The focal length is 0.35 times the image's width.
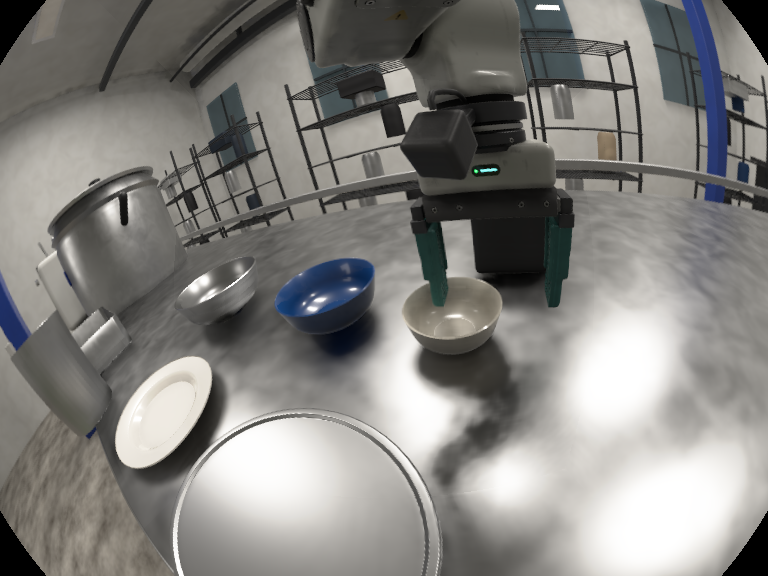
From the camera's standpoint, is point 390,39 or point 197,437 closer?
point 390,39

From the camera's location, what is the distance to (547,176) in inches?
5.40

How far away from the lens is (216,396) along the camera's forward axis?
0.245 meters

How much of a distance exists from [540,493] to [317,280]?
0.338 metres

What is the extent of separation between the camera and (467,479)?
134 mm

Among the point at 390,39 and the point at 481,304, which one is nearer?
the point at 390,39

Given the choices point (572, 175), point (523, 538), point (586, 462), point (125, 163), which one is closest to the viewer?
point (523, 538)

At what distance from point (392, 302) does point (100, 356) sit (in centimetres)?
65.7

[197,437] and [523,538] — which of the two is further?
[197,437]

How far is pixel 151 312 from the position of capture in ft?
1.818

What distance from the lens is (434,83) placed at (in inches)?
5.09

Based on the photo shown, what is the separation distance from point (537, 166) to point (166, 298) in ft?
2.919

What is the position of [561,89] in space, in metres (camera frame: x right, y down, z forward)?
(1.400, -1.565, 1.362)

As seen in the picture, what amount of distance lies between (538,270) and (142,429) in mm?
537

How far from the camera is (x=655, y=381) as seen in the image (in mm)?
128

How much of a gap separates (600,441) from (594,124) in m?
4.196

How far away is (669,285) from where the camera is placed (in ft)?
0.649

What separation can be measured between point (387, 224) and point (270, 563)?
0.599 meters

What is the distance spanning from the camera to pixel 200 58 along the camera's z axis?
281.4cm

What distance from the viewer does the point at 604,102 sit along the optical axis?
2.084m

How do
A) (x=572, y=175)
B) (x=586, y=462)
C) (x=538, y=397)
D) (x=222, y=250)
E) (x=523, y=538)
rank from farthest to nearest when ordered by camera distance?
(x=572, y=175) → (x=222, y=250) → (x=538, y=397) → (x=586, y=462) → (x=523, y=538)

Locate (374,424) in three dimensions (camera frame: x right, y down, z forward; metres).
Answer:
(-0.007, 0.106, 0.189)

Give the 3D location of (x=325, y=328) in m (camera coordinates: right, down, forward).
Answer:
(-0.060, 0.041, 0.266)
